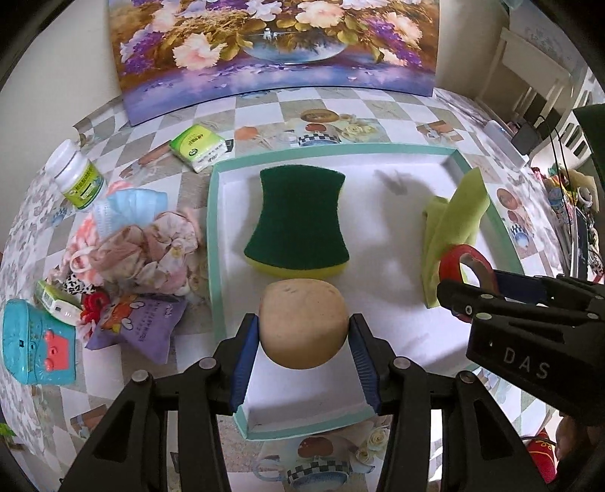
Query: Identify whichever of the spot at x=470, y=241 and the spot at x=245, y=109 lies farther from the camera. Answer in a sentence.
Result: The spot at x=245, y=109 lies farther out.
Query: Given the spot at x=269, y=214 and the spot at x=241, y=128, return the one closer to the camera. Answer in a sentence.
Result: The spot at x=269, y=214 sits closer.
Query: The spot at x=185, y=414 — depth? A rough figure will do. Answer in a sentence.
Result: I'd say 0.05 m.
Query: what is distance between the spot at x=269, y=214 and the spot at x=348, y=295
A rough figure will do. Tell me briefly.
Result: Straight line: 0.09 m.
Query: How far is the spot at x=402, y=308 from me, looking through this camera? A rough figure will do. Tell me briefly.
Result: Depth: 0.18 m.
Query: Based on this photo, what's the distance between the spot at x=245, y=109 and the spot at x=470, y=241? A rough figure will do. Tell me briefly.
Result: Roughly 0.33 m.
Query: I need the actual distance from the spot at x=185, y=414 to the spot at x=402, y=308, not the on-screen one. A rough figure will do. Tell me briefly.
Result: About 0.17 m apart.
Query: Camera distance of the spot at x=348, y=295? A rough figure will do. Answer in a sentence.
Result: It's about 0.18 m away.
